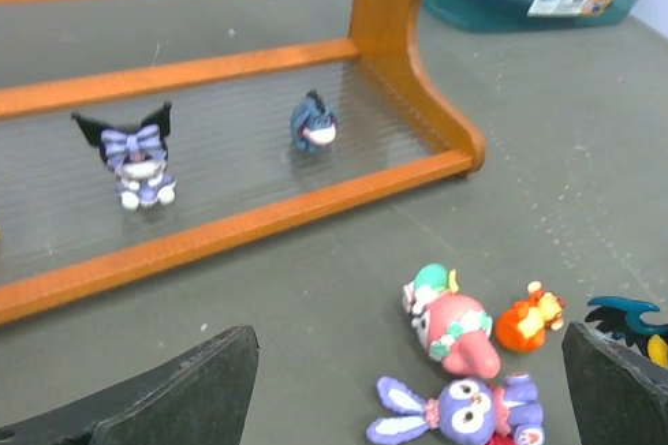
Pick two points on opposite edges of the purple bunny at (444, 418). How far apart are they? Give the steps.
Actual size ≈ 8.6 cm
Opposite edges: (375, 421), (542, 416)
Apparent size = √((542 − 375)² + (421 − 416)²) = 167 px
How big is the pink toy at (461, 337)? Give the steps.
Actual size ≈ 7.5 cm
Opposite edges: (414, 278), (493, 378)
Apparent size = √((493 − 414)² + (378 − 278)²) = 127 px
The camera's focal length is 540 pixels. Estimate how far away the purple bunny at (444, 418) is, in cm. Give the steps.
Depth = focal length × actual size ÷ apparent size = 540 × 8.6 ÷ 167 = 27.8 cm
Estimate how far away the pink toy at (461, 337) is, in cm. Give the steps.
Depth = focal length × actual size ÷ apparent size = 540 × 7.5 ÷ 127 = 31.9 cm
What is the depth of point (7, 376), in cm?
26.5
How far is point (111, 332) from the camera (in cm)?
29.0
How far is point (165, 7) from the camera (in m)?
0.512
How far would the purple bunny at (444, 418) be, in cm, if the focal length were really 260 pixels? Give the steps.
Depth = focal length × actual size ÷ apparent size = 260 × 8.6 ÷ 167 = 13.4 cm
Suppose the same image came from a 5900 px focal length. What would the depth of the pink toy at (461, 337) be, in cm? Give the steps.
Depth = focal length × actual size ÷ apparent size = 5900 × 7.5 ÷ 127 = 348.4 cm
